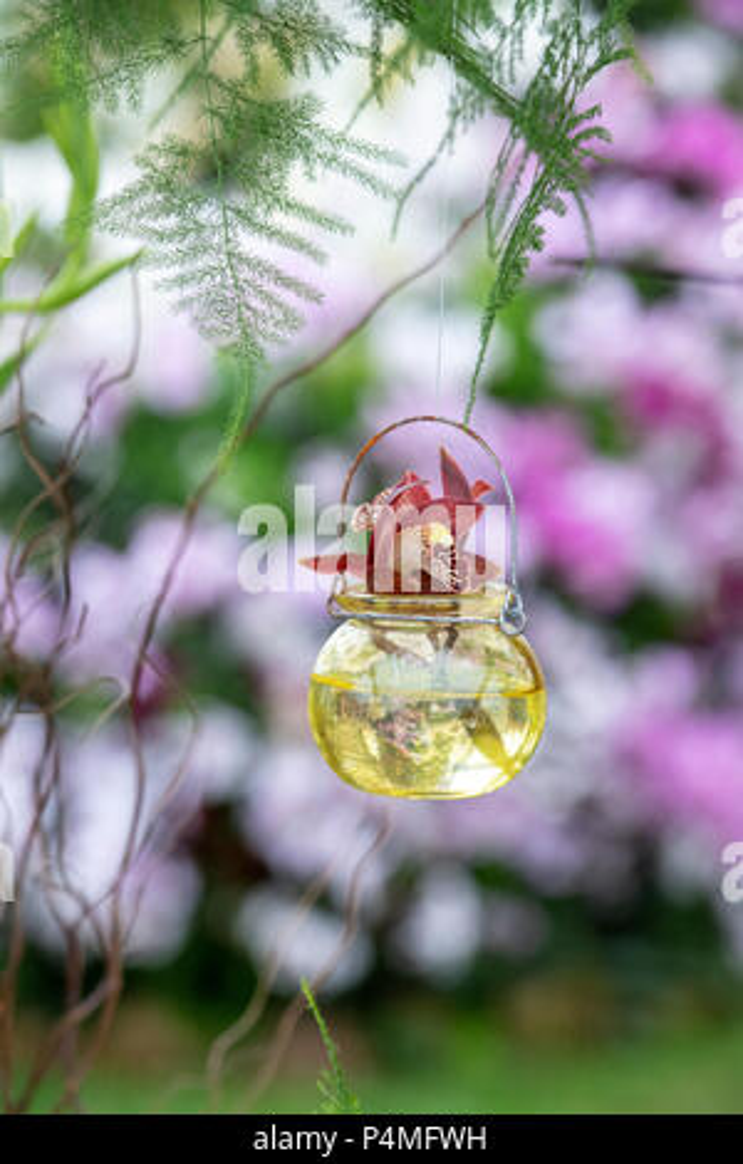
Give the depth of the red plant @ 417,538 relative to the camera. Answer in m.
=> roughly 0.675 metres
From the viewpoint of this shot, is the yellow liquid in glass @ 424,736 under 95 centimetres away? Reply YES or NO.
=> YES
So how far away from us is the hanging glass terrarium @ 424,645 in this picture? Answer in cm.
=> roughly 66.8 centimetres
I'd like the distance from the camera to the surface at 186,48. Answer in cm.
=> roughly 63.6 centimetres
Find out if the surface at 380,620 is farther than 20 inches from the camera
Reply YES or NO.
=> YES
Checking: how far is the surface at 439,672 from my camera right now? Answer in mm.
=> roughly 664 millimetres
